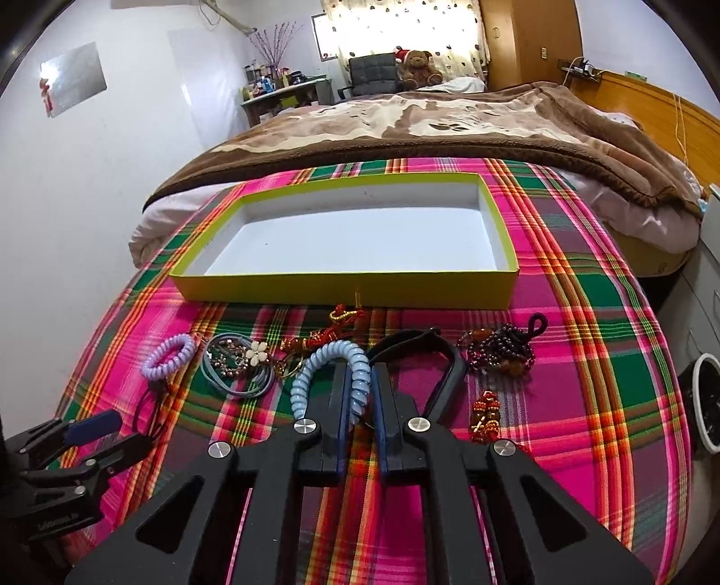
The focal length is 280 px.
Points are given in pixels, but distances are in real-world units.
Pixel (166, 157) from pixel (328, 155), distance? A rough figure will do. around 1.47 m
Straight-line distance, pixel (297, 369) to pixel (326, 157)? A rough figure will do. around 0.48 m
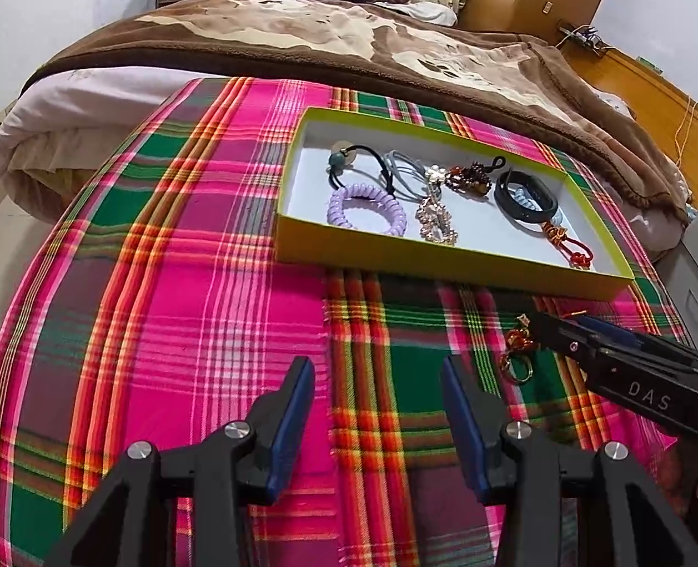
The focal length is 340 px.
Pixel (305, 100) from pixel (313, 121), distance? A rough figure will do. around 0.09 m
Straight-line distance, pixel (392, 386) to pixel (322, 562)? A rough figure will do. around 0.09 m
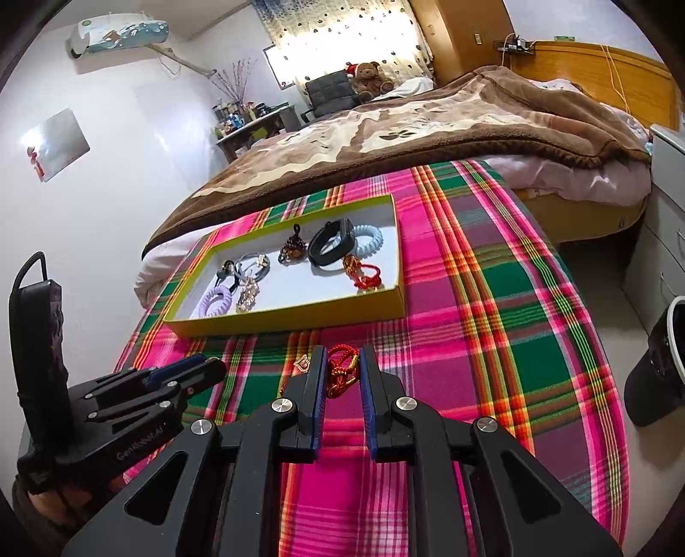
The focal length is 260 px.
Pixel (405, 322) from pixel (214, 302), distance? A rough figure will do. around 0.24 m
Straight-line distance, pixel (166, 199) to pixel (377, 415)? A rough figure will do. around 2.03 m
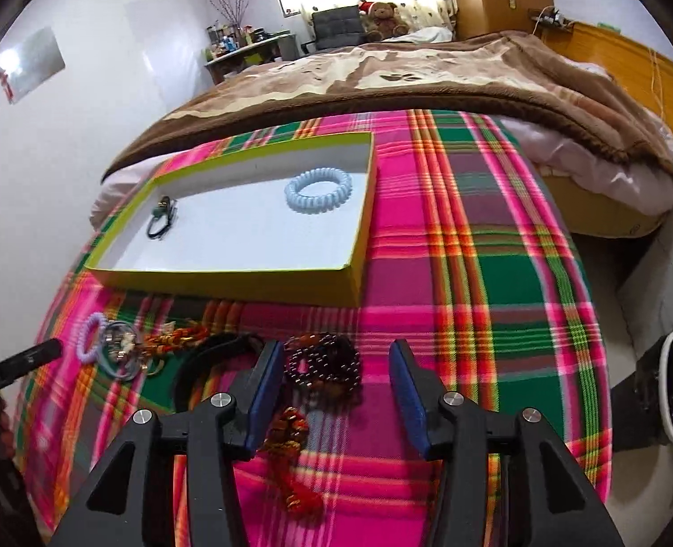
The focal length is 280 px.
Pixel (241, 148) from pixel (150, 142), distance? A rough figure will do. around 0.50 m
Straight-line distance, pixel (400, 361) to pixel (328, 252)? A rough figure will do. around 0.10 m
